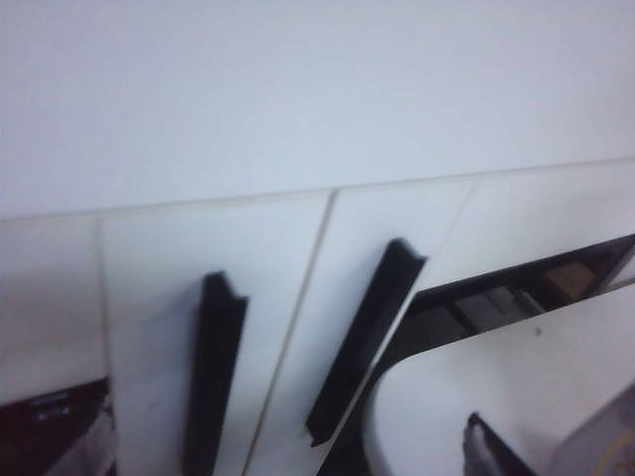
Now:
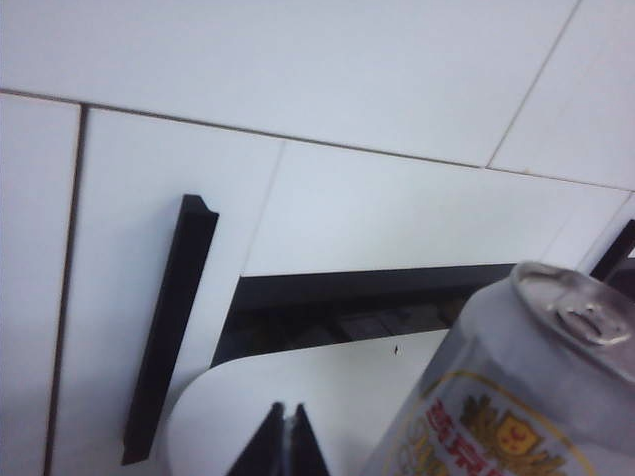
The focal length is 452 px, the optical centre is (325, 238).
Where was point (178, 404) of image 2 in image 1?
[376, 406]
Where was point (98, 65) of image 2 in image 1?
[350, 156]
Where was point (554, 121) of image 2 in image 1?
out of view
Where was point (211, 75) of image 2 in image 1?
[434, 139]
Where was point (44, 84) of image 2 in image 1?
[307, 182]
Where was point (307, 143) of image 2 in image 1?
[497, 174]
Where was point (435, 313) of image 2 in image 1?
[566, 287]
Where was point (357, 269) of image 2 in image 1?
[511, 266]
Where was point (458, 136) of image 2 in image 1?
[628, 135]
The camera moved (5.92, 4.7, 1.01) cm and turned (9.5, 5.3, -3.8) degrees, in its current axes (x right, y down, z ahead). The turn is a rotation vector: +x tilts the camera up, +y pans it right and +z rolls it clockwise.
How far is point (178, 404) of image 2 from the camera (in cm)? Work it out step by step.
Match in image 1: (376, 406)
Lens distortion: small
With the camera's turn undone = (376, 406) rotated by (-9.5, -5.3, 3.8) degrees = (322, 499)
Shift in x = 322 - 178 = 144 px
Pixels from centre = 322 - 325 = -3 px
Depth = (focal length * move right - pixels from centre * move ahead) / shift = (452 * 5.92 - (-3) * 1.01) / 144 = (2675.84 - (-3.03)) / 144 = 2678.87 / 144 = 18.6 cm
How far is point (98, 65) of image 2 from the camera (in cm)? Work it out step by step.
Match in image 1: (350, 156)
Lens distortion: small
With the camera's turn undone = (350, 156) rotated by (-9.5, -5.3, 3.8) degrees = (311, 232)
Shift in x = 311 - 98 = 213 px
Pixels from centre = 311 - 325 = -14 px
Depth = (focal length * move right - pixels from centre * move ahead) / shift = (452 * 5.92 - (-14) * 1.01) / 213 = (2675.84 - (-14.14)) / 213 = 2689.98 / 213 = 12.6 cm
